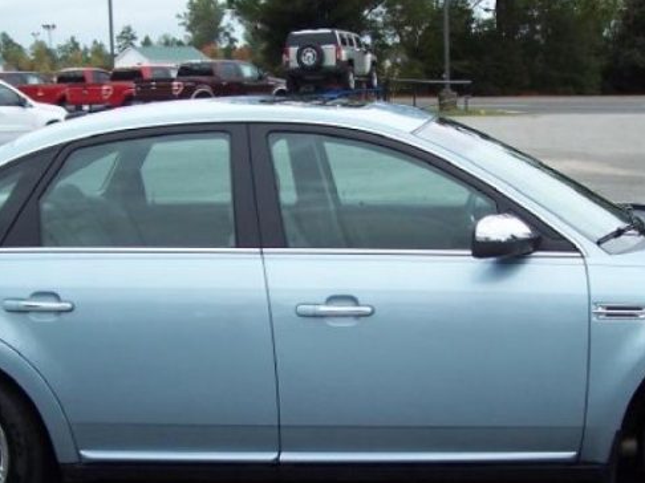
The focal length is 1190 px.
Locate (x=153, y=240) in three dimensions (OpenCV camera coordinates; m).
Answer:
(-0.63, 0.00, 4.47)

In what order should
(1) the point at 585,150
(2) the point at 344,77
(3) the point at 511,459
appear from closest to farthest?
(3) the point at 511,459
(1) the point at 585,150
(2) the point at 344,77

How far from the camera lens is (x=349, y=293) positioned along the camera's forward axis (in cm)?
423

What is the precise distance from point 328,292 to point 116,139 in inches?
42.0

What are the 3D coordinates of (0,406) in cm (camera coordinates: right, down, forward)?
(-118, 61, 436)

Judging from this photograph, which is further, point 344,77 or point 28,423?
point 344,77

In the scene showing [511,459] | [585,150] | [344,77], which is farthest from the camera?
[344,77]

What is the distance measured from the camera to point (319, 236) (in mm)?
4404

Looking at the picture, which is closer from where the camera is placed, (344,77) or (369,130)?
(369,130)

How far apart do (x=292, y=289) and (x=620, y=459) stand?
1399mm

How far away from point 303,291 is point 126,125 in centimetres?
100

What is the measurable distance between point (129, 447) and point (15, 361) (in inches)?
20.5

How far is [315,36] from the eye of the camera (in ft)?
118

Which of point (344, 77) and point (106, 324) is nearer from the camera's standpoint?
point (106, 324)

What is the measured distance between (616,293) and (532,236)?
35 cm

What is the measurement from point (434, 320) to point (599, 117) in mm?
28909

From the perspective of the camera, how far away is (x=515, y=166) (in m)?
4.83

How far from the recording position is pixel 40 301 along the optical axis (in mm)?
4344

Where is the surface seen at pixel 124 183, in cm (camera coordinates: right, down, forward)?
(-76, -22, 459)

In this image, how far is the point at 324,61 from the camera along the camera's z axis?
3393cm

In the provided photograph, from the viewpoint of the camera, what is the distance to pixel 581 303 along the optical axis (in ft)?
13.7

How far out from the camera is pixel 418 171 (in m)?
4.44

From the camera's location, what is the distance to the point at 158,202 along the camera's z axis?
15.0ft
